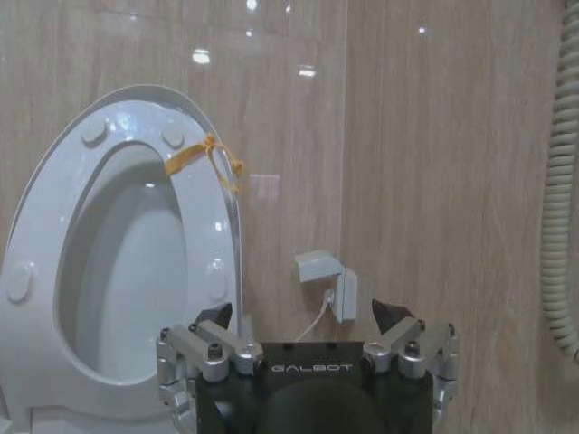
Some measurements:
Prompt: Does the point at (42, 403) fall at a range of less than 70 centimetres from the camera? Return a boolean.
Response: true

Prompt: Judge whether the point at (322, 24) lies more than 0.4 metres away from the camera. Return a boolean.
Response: true

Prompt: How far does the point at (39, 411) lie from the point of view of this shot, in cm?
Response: approximately 43.0 centimetres

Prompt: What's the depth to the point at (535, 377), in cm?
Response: approximately 28.0 centimetres

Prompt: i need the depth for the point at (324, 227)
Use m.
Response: approximately 0.876 metres

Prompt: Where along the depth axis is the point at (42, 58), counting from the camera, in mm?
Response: approximately 757 millimetres

